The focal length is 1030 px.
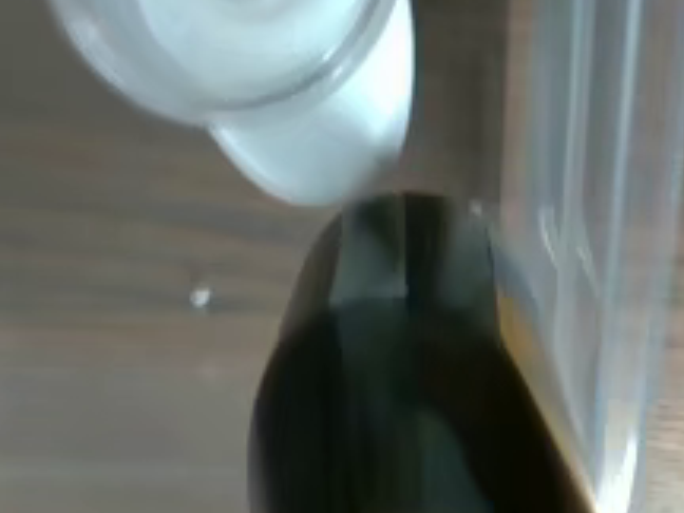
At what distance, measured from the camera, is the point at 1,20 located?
0.233 meters

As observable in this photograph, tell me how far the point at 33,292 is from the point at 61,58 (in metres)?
0.056

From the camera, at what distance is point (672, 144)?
0.762 ft

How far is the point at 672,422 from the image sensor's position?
9.84 inches

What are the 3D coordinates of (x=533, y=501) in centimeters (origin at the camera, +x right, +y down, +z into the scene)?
(1.8, 2.2, 9.2)

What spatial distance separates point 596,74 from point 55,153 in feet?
0.405

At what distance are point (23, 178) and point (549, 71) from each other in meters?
0.122

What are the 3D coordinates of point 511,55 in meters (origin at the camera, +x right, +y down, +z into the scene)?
(0.037, -0.044, 0.229)

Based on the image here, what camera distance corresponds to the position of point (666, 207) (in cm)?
23.6

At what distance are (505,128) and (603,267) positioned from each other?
1.59 inches

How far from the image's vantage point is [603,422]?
251mm

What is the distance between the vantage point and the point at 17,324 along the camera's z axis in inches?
10.00

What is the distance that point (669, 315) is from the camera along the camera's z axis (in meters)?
0.243

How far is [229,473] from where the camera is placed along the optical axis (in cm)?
26.2

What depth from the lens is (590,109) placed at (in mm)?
231

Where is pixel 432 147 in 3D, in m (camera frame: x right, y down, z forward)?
(0.021, -0.024, 0.236)
